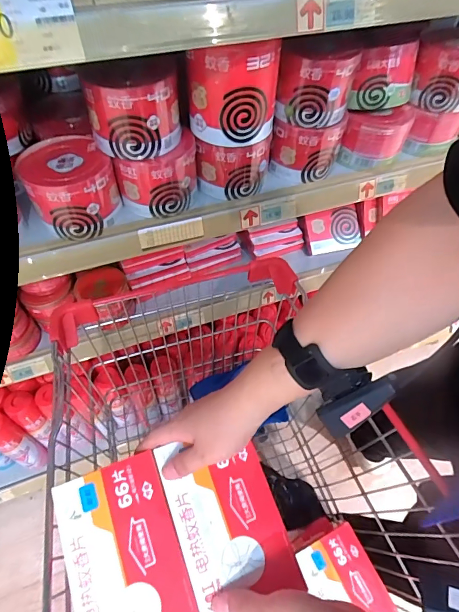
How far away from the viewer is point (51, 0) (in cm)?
37.7

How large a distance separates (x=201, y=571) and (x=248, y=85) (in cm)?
59.2

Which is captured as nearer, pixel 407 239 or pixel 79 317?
pixel 407 239

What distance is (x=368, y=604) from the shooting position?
1.904 feet

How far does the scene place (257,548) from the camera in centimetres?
39.1

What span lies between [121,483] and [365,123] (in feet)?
2.240

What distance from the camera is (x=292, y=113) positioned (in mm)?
636

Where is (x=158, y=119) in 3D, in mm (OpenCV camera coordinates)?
(-101, -264, 548)

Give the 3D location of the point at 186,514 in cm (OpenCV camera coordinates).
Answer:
(-4.5, 21.5, 39.9)

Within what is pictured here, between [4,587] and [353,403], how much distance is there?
1178mm

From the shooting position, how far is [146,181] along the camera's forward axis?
23.51 inches

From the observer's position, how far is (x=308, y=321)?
12.02 inches

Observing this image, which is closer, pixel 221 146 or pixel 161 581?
pixel 161 581

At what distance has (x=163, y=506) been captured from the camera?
0.400 metres

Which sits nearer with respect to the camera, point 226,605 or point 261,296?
point 226,605

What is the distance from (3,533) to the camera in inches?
42.54

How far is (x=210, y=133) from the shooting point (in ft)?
1.962

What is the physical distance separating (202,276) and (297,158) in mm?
355

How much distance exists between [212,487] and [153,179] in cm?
44.1

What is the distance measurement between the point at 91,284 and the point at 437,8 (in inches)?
28.15

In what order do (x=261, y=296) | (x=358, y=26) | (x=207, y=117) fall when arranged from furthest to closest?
(x=261, y=296) > (x=207, y=117) > (x=358, y=26)

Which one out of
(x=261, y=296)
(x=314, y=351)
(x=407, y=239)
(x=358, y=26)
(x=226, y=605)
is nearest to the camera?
(x=407, y=239)

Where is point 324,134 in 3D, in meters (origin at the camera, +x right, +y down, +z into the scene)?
(0.159, -0.288, 0.651)
